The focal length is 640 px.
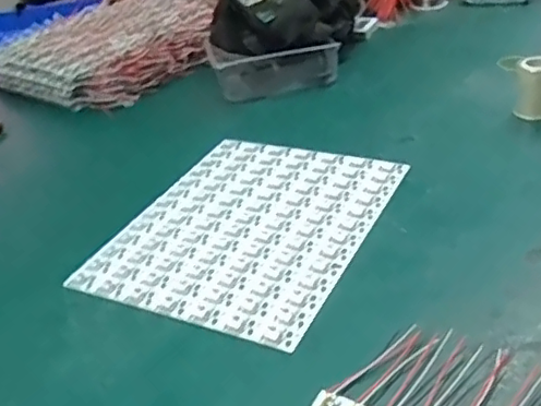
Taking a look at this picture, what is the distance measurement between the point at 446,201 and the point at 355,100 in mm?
291

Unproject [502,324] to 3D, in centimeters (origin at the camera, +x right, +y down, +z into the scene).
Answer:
(18.1, 9.5, 48.7)

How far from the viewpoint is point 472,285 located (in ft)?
1.739

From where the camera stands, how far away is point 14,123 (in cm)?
95.4

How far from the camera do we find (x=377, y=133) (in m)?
0.788

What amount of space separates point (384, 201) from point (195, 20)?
56.3 cm

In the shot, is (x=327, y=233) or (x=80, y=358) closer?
(x=80, y=358)

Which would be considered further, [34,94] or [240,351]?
[34,94]

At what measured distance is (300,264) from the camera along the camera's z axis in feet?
1.911

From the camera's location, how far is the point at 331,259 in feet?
1.912

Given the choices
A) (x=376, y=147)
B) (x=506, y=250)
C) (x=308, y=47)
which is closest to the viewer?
(x=506, y=250)

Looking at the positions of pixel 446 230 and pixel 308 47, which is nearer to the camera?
pixel 446 230

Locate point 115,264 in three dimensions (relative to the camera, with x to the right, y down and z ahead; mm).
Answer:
(-151, 60, 625)

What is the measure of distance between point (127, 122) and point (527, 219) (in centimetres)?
57.0

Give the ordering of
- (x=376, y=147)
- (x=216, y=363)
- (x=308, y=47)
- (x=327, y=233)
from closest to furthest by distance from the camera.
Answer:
1. (x=216, y=363)
2. (x=327, y=233)
3. (x=376, y=147)
4. (x=308, y=47)

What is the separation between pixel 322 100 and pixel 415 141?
192mm

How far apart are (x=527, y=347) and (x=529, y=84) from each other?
0.377 m

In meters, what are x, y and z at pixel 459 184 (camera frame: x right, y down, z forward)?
(0.197, -0.019, 0.652)

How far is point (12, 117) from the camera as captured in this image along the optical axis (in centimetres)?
97.7

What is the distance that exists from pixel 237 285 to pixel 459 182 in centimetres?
26.0

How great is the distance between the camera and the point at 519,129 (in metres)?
0.729

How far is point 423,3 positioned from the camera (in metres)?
1.140

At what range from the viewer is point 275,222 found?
0.648m
